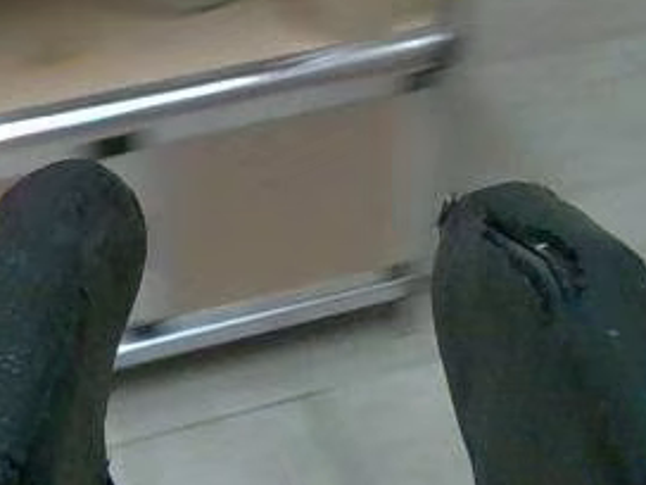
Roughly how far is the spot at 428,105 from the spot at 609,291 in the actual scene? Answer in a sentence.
A string stretched from the spot at 428,105 to the spot at 609,291 would measure 79 cm.
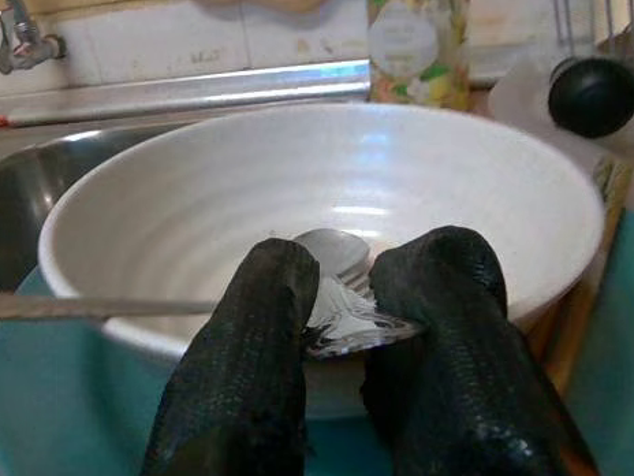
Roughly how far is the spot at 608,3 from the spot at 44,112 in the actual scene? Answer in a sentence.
A string stretched from the spot at 608,3 to the spot at 44,112 would measure 57 cm.
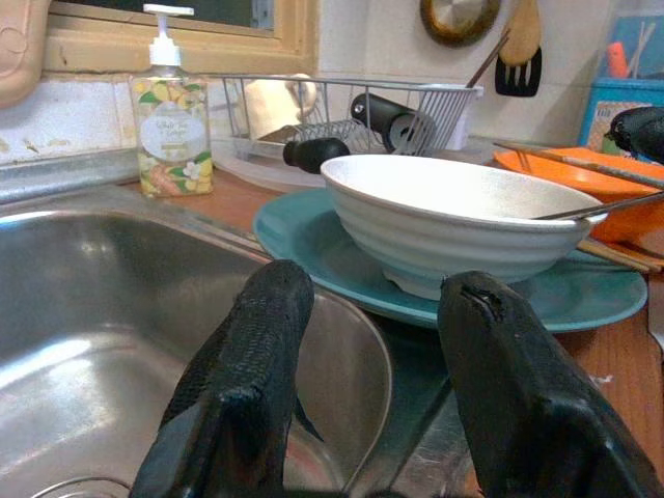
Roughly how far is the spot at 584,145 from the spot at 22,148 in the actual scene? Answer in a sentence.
A string stretched from the spot at 584,145 to the spot at 22,148 would measure 70 cm.
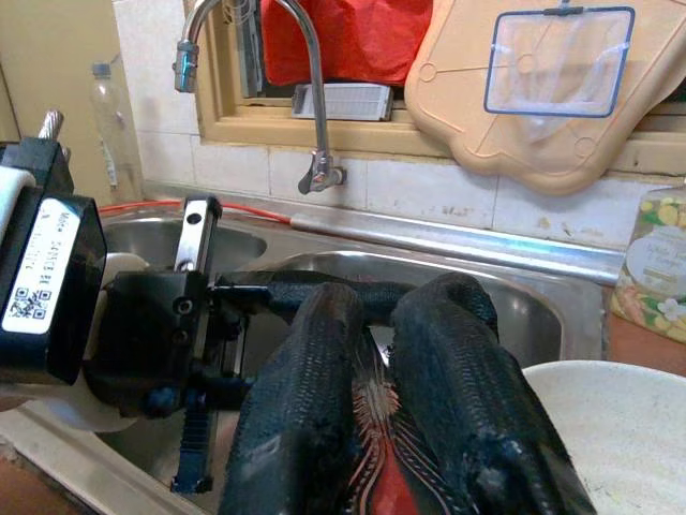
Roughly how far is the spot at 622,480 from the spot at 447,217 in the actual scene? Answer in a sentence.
A string stretched from the spot at 622,480 to the spot at 447,217 would measure 42 cm.
